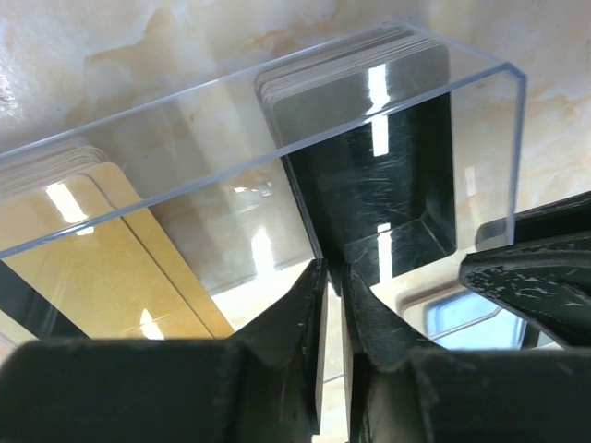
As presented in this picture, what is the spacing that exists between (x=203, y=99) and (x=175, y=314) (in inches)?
3.00

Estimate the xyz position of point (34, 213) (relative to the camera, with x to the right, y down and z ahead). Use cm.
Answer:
(-7.1, -0.2, 11.4)

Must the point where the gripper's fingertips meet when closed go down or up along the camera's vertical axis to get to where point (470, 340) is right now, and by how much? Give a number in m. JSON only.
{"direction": "down", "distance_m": 0.060}

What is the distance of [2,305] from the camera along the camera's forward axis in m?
0.131

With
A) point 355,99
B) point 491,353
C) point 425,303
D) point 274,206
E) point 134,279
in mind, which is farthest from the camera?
point 425,303

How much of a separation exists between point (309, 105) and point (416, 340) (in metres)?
0.067

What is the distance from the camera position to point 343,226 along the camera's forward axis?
0.443 feet

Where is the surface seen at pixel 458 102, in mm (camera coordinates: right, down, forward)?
(67, -49, 158)

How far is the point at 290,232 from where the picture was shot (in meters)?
0.178

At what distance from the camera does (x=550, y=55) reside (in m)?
0.153

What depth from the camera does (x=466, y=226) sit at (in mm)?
198

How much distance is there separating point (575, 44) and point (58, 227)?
0.198 meters

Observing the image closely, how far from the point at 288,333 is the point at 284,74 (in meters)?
0.083

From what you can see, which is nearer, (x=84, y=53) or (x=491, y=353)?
(x=491, y=353)

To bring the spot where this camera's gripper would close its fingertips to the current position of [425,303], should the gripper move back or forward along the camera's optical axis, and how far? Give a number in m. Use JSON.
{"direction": "forward", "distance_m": 0.079}

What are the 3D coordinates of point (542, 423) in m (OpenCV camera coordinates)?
(0.018, 0.015, 0.028)

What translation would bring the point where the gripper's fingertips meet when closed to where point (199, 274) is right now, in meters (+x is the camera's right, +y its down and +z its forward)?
(-0.056, 0.004, 0.032)

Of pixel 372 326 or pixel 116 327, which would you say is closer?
pixel 372 326

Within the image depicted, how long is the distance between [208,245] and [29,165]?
0.069 metres

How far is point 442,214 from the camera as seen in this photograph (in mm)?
139

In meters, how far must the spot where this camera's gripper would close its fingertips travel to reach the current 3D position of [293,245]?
0.038

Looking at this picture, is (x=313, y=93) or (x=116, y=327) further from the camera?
(x=116, y=327)

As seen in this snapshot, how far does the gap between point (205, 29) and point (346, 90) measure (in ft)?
0.164

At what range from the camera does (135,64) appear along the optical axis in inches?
5.01

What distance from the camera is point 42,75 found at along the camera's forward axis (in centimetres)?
12.4

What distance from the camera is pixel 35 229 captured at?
0.380ft

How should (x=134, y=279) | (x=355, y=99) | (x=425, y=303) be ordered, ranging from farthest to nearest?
(x=425, y=303)
(x=134, y=279)
(x=355, y=99)
